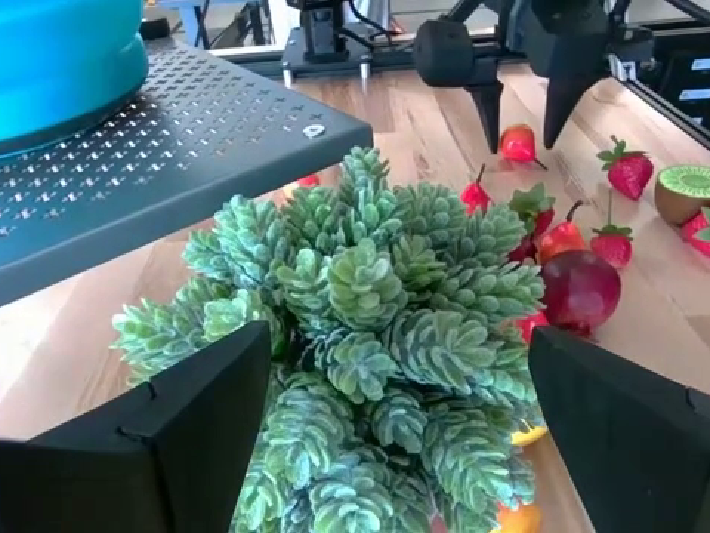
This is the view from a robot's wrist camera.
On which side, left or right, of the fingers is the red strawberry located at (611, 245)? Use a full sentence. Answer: Measured against the claw, the red strawberry located at (611, 245) lies right.
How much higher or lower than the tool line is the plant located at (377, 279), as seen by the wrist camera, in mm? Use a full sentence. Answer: The gripper's vertical error to the plant located at (377, 279), expressed in its own frame, is 14 mm up.
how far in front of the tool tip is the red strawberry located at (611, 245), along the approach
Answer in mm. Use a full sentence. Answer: The remaining forward travel before the fingers are even with the red strawberry located at (611, 245) is 220 mm.
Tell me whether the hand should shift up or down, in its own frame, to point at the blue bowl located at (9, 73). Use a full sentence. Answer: In the end effector's frame, the vertical direction toward the blue bowl located at (9, 73) is up.
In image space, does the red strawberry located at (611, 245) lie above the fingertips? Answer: Yes.
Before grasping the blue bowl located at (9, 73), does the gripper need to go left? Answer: yes
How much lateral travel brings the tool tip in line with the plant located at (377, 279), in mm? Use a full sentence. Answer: Compared with the fingertips, the plant located at (377, 279) sits off to the side by 6 mm to the left.
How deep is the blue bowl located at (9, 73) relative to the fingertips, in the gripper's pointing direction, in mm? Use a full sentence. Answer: The approach depth from the fingertips to the blue bowl located at (9, 73) is about 99 mm.
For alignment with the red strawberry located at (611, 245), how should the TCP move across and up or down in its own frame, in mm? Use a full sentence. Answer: The sideways and vertical offset from the gripper's axis to the red strawberry located at (611, 245) is 164 mm to the right and 40 mm down.
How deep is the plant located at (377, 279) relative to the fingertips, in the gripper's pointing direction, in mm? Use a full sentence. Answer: Projected onto the approach axis, the distance from the fingertips to the plant located at (377, 279) comes to 12 mm.
